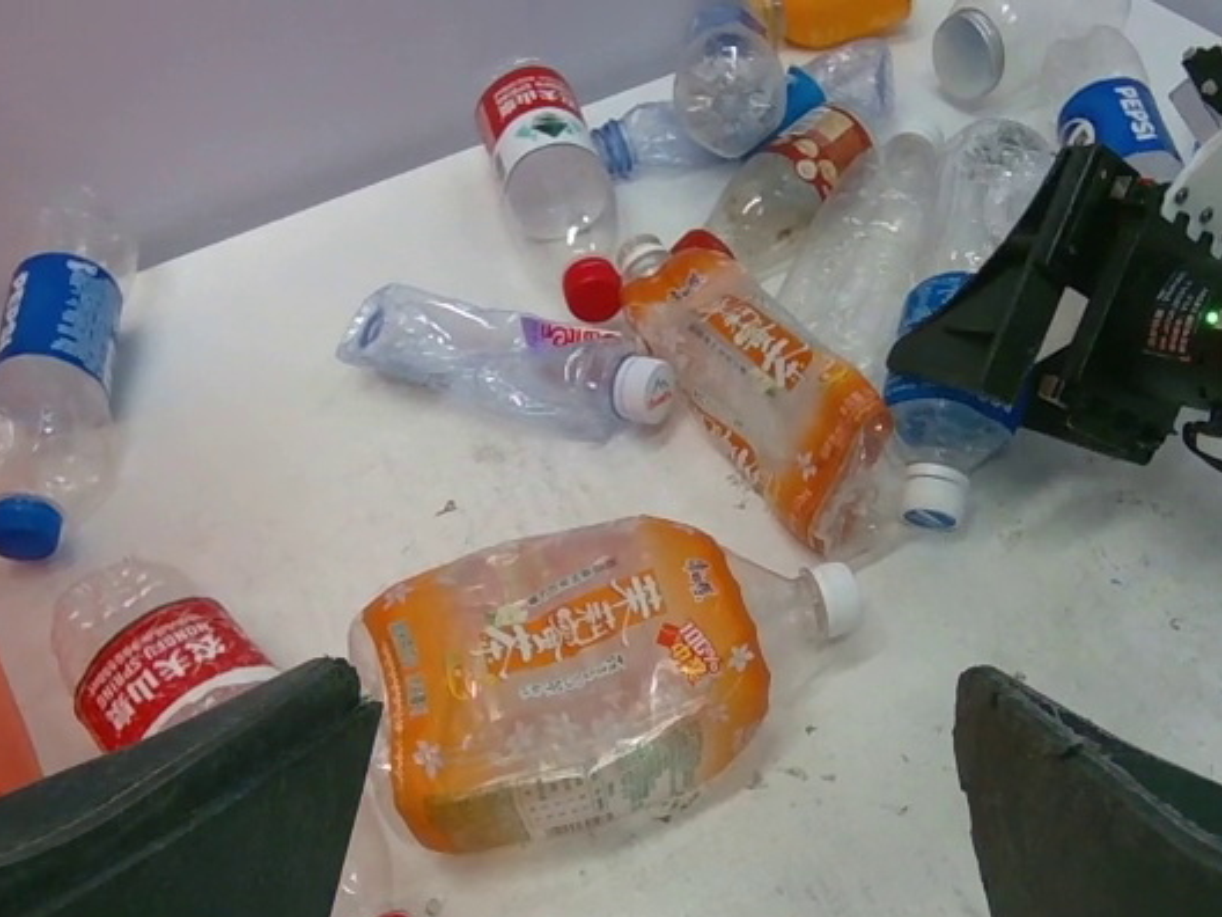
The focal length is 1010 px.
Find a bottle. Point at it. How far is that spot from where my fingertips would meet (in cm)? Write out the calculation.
Where the fingertips would meet: pixel (654, 682), depth ≈ 14.9 cm
Bottle: pixel (582, 661), depth ≈ 37.2 cm
Ahead = object depth − fingertip depth = 37.2 − 14.9 = 22.3 cm
Right of the fingertips ≈ -3.4 cm
Down from the fingertips ≈ 1.7 cm
Distance = √(ahead² + right² + down²) = √(22.3² + (-3.4)² + 1.7²) = 22.6 cm
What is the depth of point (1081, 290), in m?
0.389
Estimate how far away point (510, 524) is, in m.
0.492
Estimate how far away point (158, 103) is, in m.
0.570
